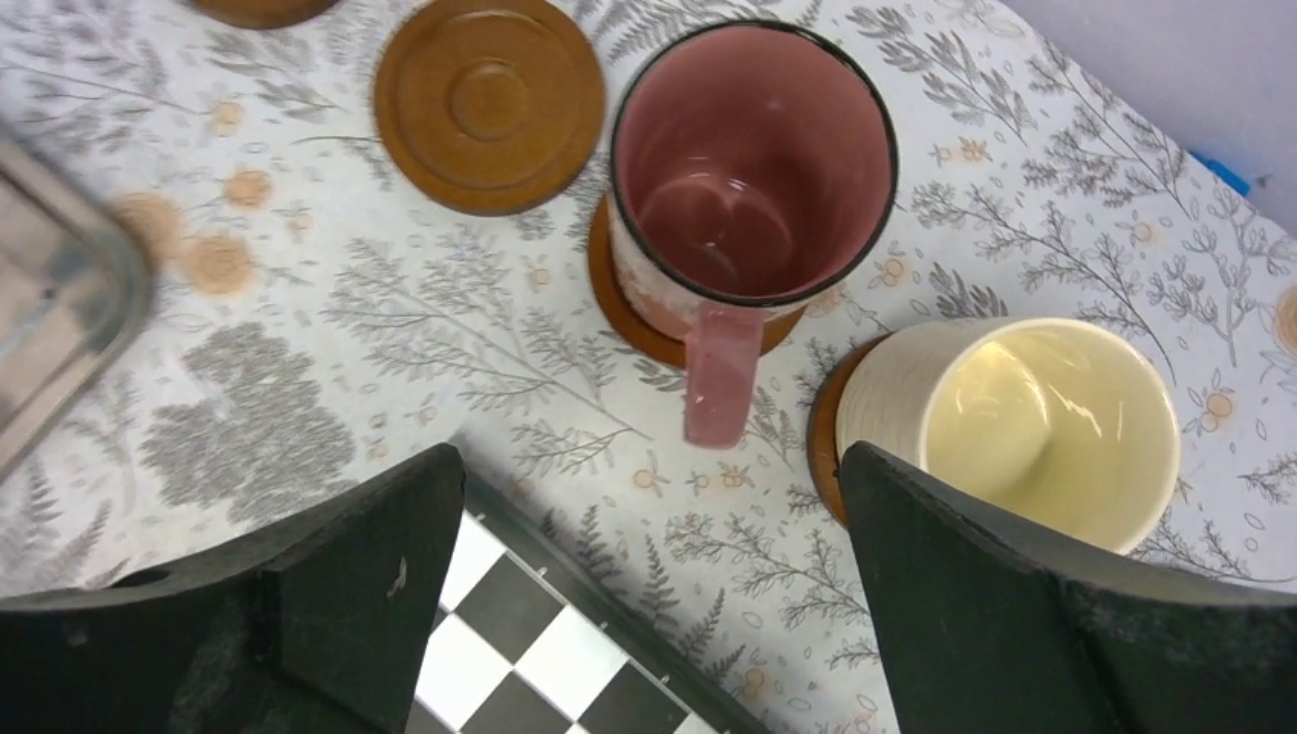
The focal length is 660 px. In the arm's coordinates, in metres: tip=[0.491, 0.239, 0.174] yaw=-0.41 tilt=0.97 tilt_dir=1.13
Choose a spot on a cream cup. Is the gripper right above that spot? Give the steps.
Cream cup: pixel (1019, 404)
Where the gripper would land: (642, 445)
Error right in the image ~ 0.172 m
Error up in the image ~ 0.017 m
Image right, in the arm's axes = (cos(yaw), sin(yaw)) = (cos(-0.41), sin(-0.41)) = (0.917, -0.399)
Image up, in the arm's axes = (-sin(yaw), cos(yaw)) = (0.399, 0.917)
Move = error right * image right + error up * image up = 0.172 * (0.917, -0.399) + 0.017 * (0.399, 0.917) = (0.165, -0.053) m
Target = tip + move = (0.491, 0.239) + (0.165, -0.053) = (0.656, 0.186) m
Distance to move = sqrt(0.165**2 + (-0.053)**2) = 0.173 m
Lined up (within 0.02 m)? 0.173 >= 0.02, so no
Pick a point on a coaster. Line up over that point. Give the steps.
Coaster: pixel (488, 84)
Where the gripper would land: (642, 445)
Error right in the image ~ -0.073 m
Error up in the image ~ 0.171 m
Image right, in the arm's axes = (cos(yaw), sin(yaw)) = (cos(-0.41), sin(-0.41)) = (0.917, -0.399)
Image up, in the arm's axes = (-sin(yaw), cos(yaw)) = (0.399, 0.917)
Move = error right * image right + error up * image up = -0.073 * (0.917, -0.399) + 0.171 * (0.399, 0.917) = (0.001, 0.186) m
Target = tip + move = (0.491, 0.239) + (0.001, 0.186) = (0.492, 0.425) m
Distance to move = sqrt(0.001**2 + 0.186**2) = 0.186 m
Lined up before moving (within 0.02 m)? 0.186 >= 0.02, so no
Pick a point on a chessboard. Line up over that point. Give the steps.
Chessboard: pixel (546, 664)
Where the gripper would land: (642, 445)
Error right in the image ~ -0.042 m
Error up in the image ~ -0.094 m
Image right, in the arm's axes = (cos(yaw), sin(yaw)) = (cos(-0.41), sin(-0.41)) = (0.917, -0.399)
Image up, in the arm's axes = (-sin(yaw), cos(yaw)) = (0.399, 0.917)
Move = error right * image right + error up * image up = -0.042 * (0.917, -0.399) + (-0.094) * (0.399, 0.917) = (-0.076, -0.069) m
Target = tip + move = (0.491, 0.239) + (-0.076, -0.069) = (0.415, 0.170) m
Distance to move = sqrt((-0.076)**2 + (-0.069)**2) = 0.103 m
Lined up before moving (within 0.02 m)? 0.103 >= 0.02, so no
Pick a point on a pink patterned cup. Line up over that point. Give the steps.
Pink patterned cup: pixel (754, 138)
Where the gripper would land: (642, 445)
Error right in the image ~ 0.045 m
Error up in the image ~ 0.123 m
Image right, in the arm's axes = (cos(yaw), sin(yaw)) = (cos(-0.41), sin(-0.41)) = (0.917, -0.399)
Image up, in the arm's axes = (-sin(yaw), cos(yaw)) = (0.399, 0.917)
Move = error right * image right + error up * image up = 0.045 * (0.917, -0.399) + 0.123 * (0.399, 0.917) = (0.090, 0.095) m
Target = tip + move = (0.491, 0.239) + (0.090, 0.095) = (0.581, 0.334) m
Distance to move = sqrt(0.090**2 + 0.095**2) = 0.131 m
Lined up before moving (within 0.02 m)? 0.131 >= 0.02, so no
